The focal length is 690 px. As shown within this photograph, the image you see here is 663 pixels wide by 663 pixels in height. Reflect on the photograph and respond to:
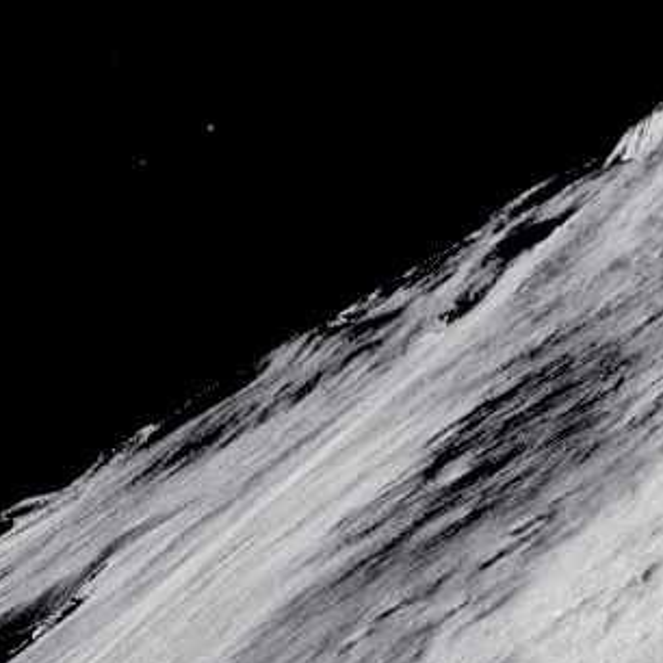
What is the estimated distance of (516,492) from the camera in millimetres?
16657

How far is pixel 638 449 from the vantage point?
14.7 meters

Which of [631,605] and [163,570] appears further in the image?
[163,570]

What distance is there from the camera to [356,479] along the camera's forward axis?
30033 millimetres

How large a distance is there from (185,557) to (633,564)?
61.7 meters

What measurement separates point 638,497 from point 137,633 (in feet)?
88.4

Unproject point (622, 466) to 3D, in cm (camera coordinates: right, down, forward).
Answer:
(624, 288, 1418)

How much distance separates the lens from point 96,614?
6947cm

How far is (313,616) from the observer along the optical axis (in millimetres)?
16253

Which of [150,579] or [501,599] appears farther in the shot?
[150,579]

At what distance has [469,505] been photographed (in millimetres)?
17691

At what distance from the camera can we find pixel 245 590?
78.6ft

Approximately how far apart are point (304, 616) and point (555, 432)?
8.86m

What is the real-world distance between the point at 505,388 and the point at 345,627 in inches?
739

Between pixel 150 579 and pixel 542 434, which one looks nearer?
pixel 542 434

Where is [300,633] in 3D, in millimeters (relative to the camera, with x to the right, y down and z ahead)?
(-502, 6373, 15630)

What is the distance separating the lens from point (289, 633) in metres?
16.1

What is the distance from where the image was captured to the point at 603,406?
20451 mm

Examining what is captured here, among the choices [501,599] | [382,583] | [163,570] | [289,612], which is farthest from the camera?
[163,570]

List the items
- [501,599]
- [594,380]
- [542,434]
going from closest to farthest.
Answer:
1. [501,599]
2. [542,434]
3. [594,380]

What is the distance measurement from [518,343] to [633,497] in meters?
33.0

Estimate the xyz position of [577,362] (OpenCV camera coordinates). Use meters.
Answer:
(10.67, 1.36, 28.67)

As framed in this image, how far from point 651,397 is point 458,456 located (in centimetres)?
717
